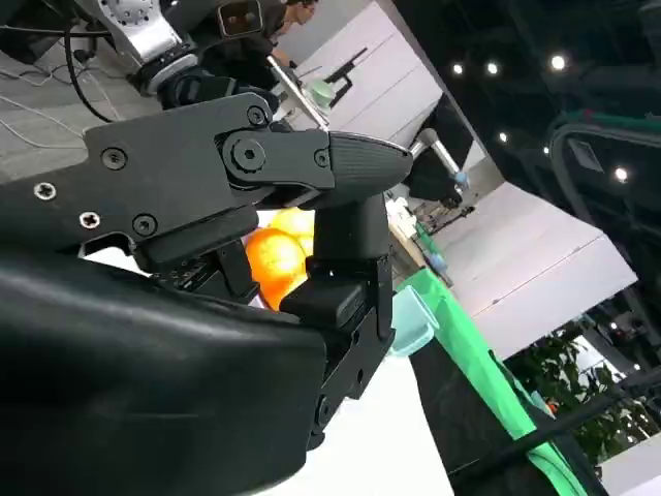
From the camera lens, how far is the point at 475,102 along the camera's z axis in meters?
4.746

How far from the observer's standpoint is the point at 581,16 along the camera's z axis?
3073mm

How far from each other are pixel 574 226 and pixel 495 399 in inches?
85.42

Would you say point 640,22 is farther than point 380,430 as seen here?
Yes

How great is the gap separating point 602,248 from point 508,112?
2.817m

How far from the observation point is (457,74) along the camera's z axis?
463.4 cm

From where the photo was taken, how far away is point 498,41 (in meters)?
4.083

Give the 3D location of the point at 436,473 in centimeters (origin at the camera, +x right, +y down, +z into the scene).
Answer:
(13.0, 27.4, 49.5)

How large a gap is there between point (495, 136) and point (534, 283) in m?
2.938

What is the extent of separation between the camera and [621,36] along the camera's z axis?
2922mm

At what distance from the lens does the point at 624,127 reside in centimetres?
327.1

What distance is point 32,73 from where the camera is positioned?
6.138ft

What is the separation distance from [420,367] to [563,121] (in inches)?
153.21

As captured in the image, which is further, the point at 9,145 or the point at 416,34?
the point at 416,34

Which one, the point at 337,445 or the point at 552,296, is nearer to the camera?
the point at 337,445

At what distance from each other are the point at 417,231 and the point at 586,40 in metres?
2.288

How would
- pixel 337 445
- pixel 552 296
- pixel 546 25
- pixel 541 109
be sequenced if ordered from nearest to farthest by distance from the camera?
pixel 337 445
pixel 552 296
pixel 546 25
pixel 541 109

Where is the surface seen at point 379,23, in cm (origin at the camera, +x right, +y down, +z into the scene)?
(32.3, -151.2, 266.0)

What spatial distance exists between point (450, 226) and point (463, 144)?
75.7cm

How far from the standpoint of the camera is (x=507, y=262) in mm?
2722

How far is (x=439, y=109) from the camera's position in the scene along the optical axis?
110.04 inches

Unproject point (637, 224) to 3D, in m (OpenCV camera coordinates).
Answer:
(3.111, -0.271, 4.061)

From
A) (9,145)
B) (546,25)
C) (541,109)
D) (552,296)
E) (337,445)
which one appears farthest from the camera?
(541,109)
